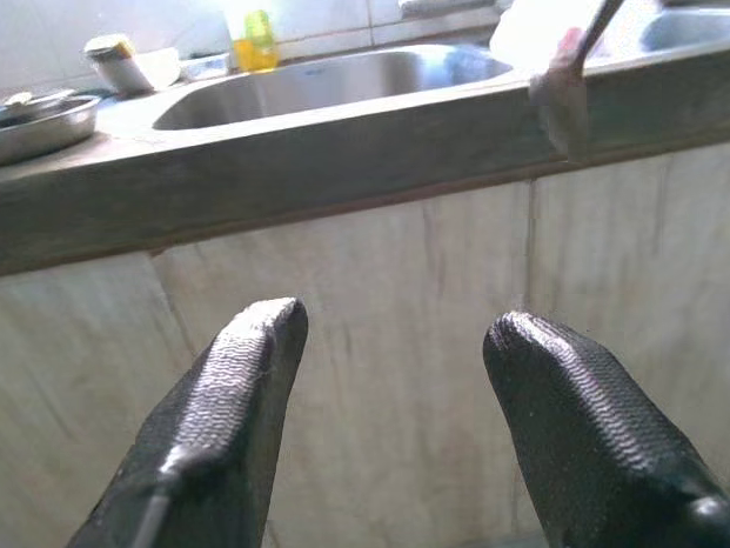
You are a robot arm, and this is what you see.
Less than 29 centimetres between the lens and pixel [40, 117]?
no
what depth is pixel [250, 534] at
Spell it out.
seven centimetres
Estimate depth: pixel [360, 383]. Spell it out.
fifty-nine centimetres
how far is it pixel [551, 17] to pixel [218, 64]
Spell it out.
fifty-four centimetres
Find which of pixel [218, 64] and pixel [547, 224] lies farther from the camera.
pixel [218, 64]
